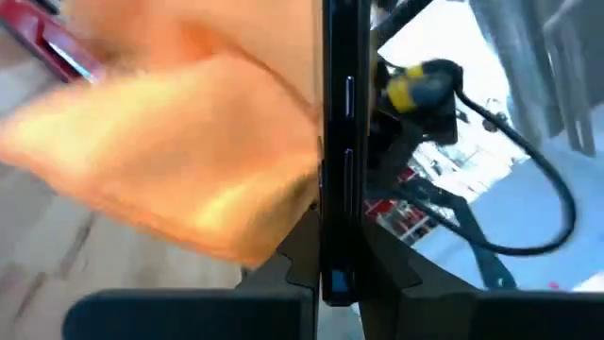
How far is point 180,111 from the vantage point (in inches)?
4.64

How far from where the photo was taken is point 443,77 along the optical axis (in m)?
0.269

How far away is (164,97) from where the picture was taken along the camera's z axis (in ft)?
0.382

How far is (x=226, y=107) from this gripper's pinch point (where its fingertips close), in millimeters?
64

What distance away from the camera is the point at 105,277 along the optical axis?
305 mm

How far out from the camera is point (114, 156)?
0.106 metres

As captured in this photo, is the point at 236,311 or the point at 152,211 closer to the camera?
the point at 236,311

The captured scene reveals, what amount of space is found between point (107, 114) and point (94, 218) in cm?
29.8

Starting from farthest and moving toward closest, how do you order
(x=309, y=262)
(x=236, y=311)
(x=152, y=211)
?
(x=152, y=211) > (x=309, y=262) > (x=236, y=311)

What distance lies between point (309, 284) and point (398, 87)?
0.249 metres

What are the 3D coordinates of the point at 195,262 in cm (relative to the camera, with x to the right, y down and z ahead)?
(-15.5, 12.8, 43.5)

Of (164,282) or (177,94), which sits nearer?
(177,94)

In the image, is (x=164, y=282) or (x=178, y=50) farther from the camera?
(x=164, y=282)

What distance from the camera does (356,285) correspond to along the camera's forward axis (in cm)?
8.7

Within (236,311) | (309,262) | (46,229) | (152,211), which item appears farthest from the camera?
(46,229)

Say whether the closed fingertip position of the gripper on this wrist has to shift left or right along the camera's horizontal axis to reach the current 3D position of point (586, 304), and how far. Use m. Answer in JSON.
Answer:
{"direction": "right", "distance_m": 0.022}

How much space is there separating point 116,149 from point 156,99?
0.93 inches

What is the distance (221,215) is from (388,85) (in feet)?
0.716

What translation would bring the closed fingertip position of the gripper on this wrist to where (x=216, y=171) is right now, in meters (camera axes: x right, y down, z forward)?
(-0.046, -0.020, 0.014)

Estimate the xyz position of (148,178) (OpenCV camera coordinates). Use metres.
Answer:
(-0.058, 0.002, 0.113)

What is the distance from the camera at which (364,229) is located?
0.087 meters

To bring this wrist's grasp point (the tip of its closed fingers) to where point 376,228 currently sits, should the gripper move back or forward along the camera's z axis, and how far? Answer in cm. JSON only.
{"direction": "back", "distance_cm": 2.0}

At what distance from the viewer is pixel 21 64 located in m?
0.423

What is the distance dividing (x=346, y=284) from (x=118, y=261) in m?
0.333

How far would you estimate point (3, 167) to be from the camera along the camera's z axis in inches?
11.74

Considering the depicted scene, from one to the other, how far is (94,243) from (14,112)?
0.189 metres

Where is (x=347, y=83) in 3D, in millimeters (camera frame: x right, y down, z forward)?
(10, -21, 73)
